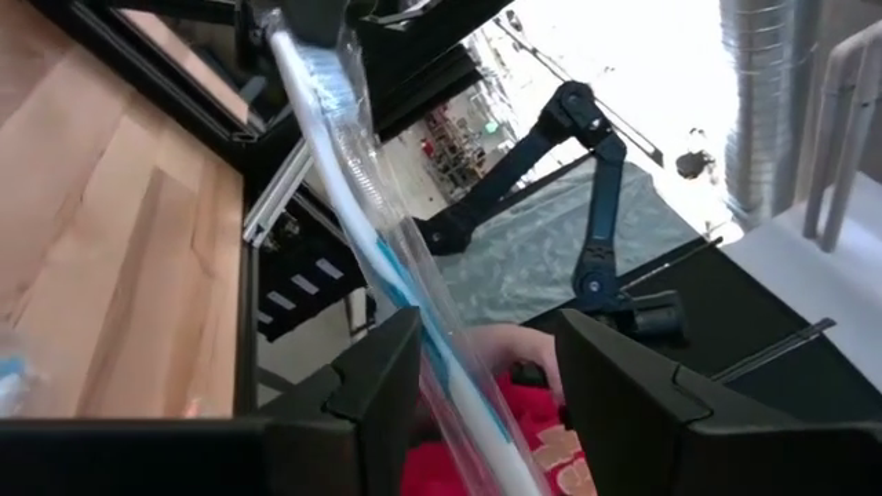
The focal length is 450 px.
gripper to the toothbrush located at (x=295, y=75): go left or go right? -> For the toothbrush located at (x=295, y=75), it's left.
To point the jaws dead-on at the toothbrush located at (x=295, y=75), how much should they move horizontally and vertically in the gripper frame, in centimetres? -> Go 5.2cm to the left and 5.9cm up.
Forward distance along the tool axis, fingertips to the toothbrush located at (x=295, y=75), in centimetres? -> 3.8cm along the approach axis.
